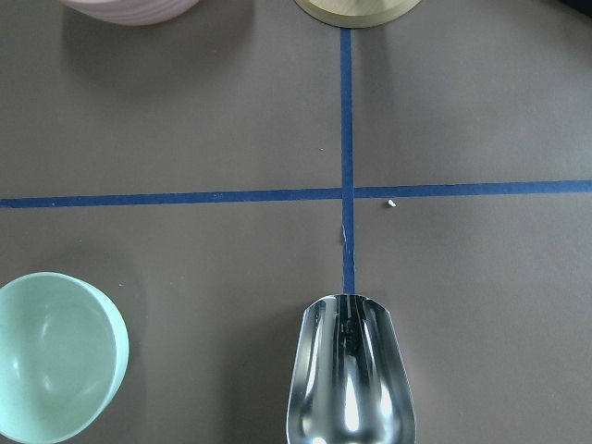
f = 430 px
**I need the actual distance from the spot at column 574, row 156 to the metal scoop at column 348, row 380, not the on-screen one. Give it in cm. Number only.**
27

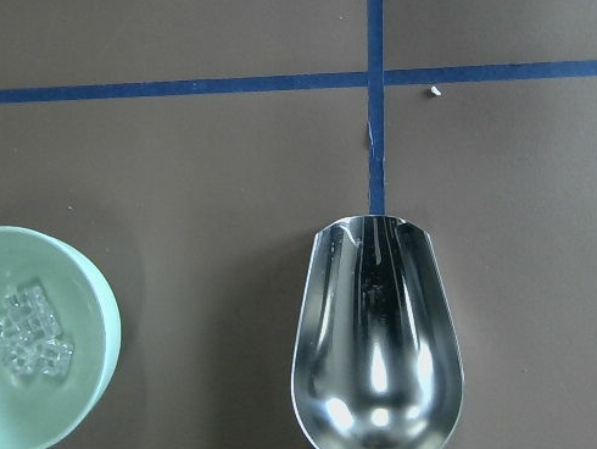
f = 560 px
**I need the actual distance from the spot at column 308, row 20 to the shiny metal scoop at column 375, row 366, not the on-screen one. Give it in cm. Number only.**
23

